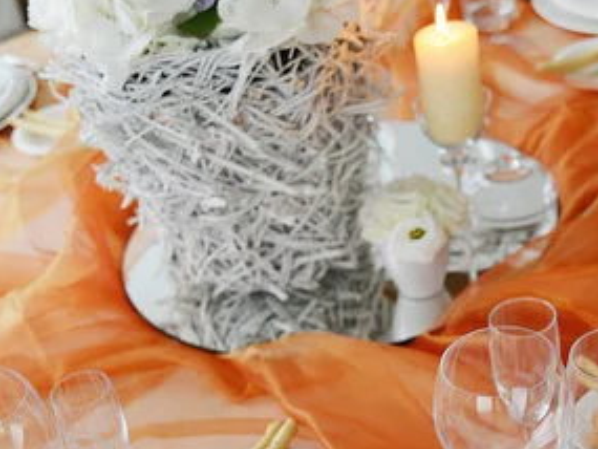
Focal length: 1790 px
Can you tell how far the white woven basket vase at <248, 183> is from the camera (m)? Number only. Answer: 1.48
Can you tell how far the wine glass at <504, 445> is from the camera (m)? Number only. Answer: 1.29
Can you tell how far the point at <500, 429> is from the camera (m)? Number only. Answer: 1.30
